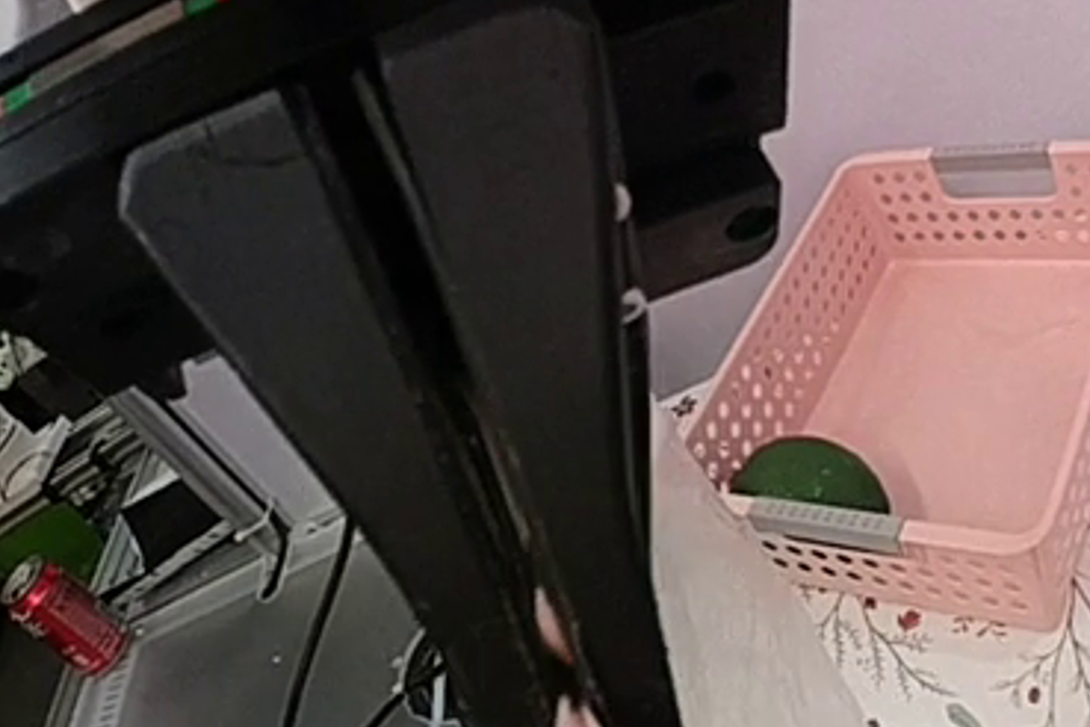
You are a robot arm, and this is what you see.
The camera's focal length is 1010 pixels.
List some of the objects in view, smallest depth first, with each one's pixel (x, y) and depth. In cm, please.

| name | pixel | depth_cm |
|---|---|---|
| dark green round object | [813, 471] | 48.9 |
| red soda can | [42, 598] | 81.5 |

